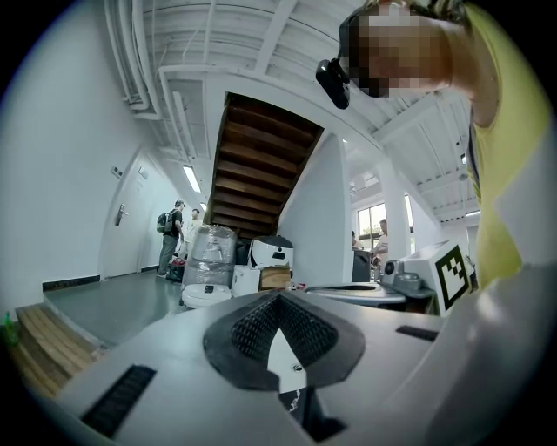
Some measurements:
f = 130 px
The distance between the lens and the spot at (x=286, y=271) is 135 cm.
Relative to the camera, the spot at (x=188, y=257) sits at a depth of 134 cm.
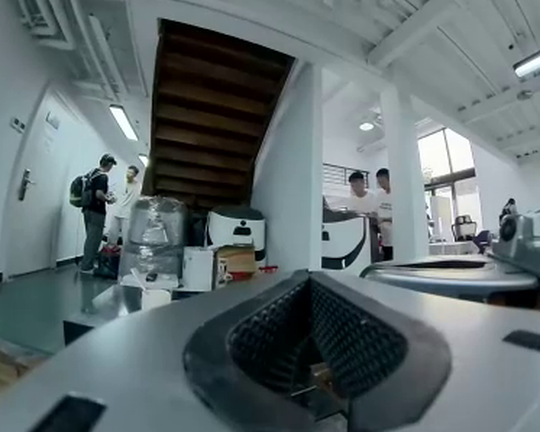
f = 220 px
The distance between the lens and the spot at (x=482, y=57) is 124 cm.
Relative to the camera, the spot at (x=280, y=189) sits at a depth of 219 cm.
